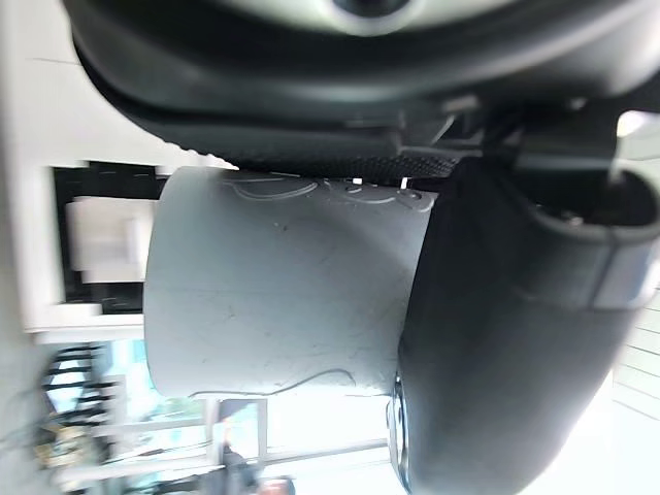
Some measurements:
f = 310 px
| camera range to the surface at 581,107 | 4 centimeters. |
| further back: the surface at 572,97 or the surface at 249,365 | The surface at 249,365. |
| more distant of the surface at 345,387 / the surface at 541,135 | The surface at 345,387. |
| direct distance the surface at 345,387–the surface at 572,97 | 7 centimeters. |
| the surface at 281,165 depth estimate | 7 centimeters. |
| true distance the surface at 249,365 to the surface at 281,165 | 5 centimeters. |
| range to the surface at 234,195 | 7 centimeters. |
